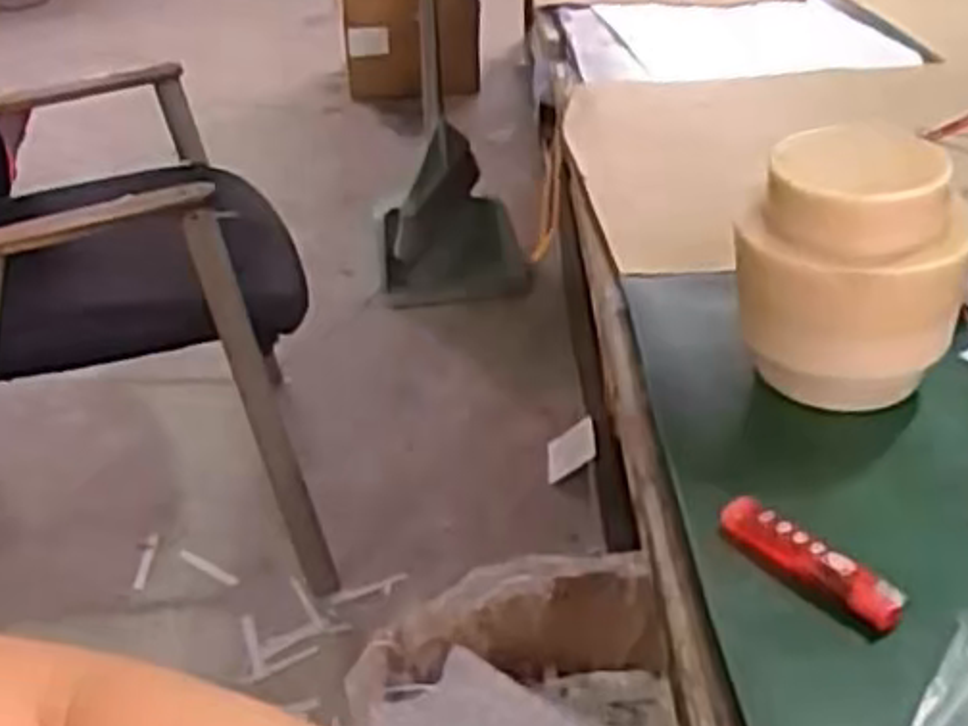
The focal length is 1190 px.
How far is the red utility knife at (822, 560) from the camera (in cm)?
51.4
